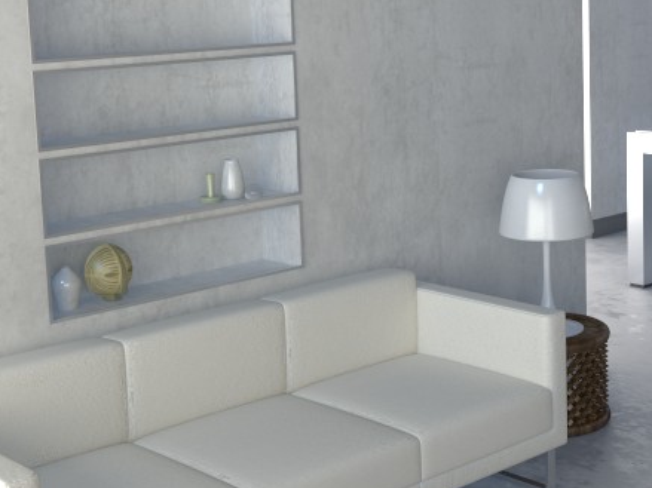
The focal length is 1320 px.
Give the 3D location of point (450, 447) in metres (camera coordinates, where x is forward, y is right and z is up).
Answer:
(3.86, 0.36, -0.59)

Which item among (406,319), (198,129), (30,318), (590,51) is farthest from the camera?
(590,51)

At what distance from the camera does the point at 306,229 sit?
4.50 metres

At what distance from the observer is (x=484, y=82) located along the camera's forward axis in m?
4.96

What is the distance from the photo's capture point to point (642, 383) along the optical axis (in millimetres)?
5264

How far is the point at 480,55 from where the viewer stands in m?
4.93

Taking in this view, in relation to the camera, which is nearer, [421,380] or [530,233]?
[421,380]

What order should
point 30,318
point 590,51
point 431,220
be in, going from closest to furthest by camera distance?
point 30,318
point 431,220
point 590,51

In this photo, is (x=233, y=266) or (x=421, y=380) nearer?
(x=421, y=380)

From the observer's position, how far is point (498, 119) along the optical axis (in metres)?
5.04

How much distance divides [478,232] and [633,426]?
3.05 ft

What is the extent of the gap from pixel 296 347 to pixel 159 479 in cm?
83

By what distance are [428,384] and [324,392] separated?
33 cm

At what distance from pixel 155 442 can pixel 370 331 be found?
0.89m

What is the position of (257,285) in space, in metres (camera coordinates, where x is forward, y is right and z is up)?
(4.40, -0.22, -0.13)

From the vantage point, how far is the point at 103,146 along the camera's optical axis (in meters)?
3.97

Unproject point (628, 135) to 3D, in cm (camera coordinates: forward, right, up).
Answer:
(667, 156, 56)

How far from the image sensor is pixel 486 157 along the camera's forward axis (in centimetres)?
502

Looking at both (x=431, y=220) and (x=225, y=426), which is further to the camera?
(x=431, y=220)

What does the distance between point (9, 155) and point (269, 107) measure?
1018 millimetres

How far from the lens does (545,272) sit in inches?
189

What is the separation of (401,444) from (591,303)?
302 cm

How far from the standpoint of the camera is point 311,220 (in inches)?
178
